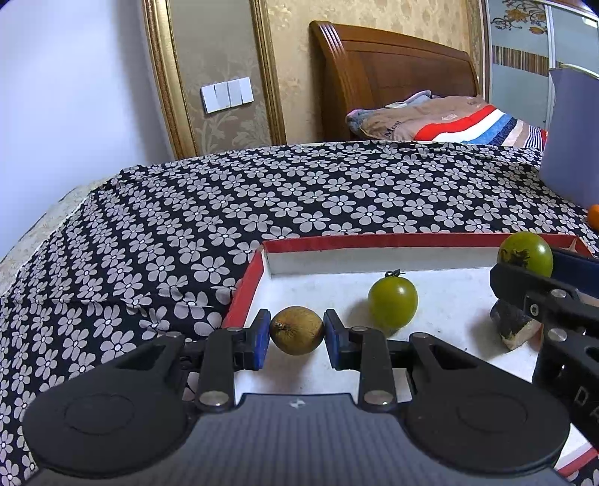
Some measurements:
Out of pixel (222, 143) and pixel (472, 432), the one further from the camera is pixel (222, 143).
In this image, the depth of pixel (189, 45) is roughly 63.4 cm.
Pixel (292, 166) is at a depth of 42.5 cm.
